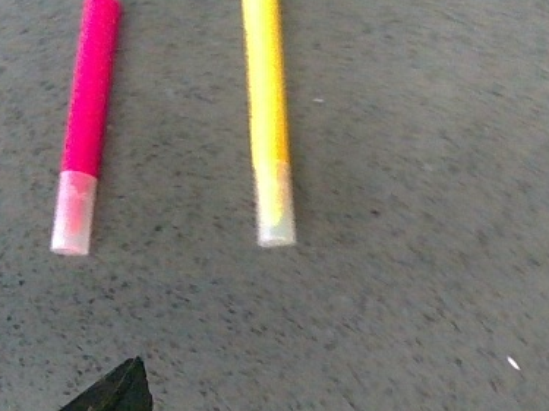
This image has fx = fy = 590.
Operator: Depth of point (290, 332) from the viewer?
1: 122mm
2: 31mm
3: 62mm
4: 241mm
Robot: 4
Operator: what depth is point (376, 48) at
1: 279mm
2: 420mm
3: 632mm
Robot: 1
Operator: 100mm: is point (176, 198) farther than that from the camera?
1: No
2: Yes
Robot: 2
